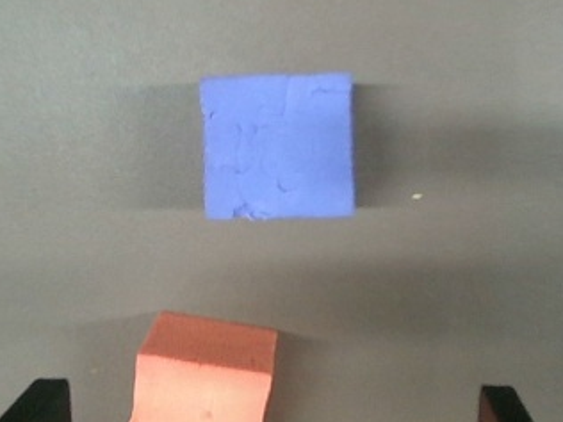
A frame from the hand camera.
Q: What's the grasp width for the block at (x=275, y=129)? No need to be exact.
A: 2 inches
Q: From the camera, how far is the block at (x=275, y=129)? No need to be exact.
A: 11 inches
